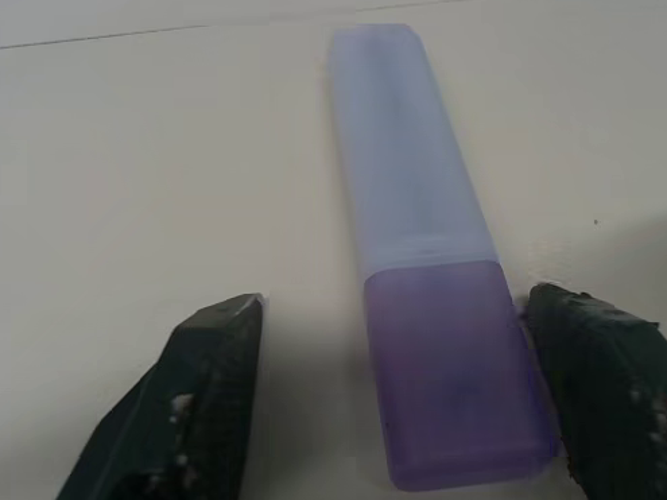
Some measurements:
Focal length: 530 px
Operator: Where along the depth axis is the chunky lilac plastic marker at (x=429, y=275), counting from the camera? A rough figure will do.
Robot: About 0.10 m from the camera.
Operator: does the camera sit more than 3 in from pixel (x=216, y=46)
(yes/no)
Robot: Yes
